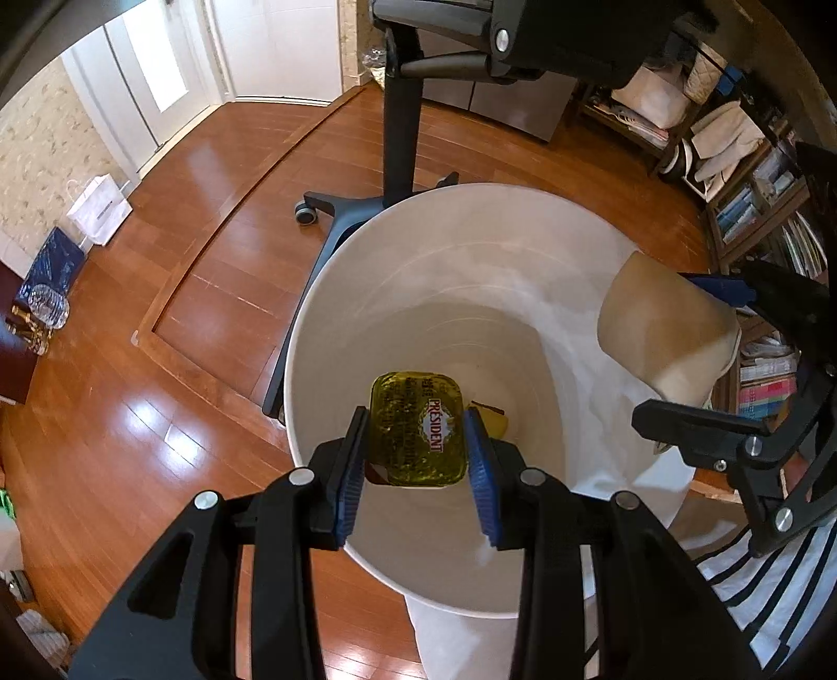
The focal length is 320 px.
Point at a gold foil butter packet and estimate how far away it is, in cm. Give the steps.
Location: (417, 442)
Opposite edges: (370, 427), (462, 431)
Size in pixels = √((462 − 370)² + (431 − 427)²) = 92 px
Real size ≈ 3.2 cm
Depth = focal length × real size ÷ size in pixels = 320 × 3.2 ÷ 92 = 11.1 cm
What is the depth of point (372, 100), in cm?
106.4
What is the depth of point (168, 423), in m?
0.61
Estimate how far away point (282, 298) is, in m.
0.73
